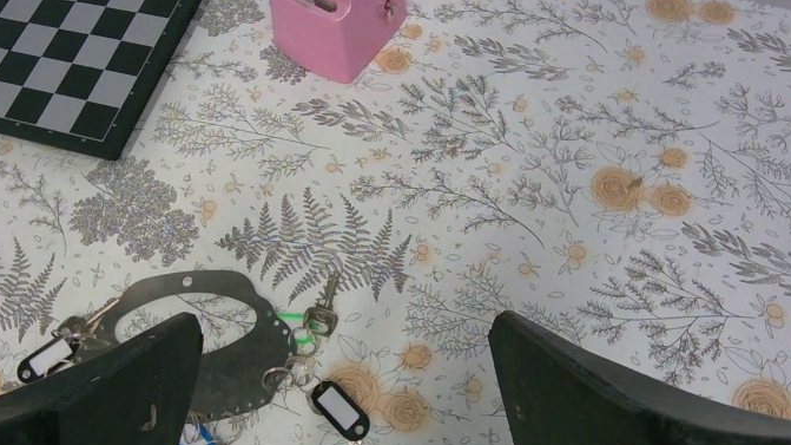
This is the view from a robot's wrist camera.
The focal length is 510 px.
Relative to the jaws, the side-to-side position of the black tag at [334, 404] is 0.01 m left.
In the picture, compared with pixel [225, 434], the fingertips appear higher.
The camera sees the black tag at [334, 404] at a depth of 0.36 m.
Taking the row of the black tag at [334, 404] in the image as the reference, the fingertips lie above it.
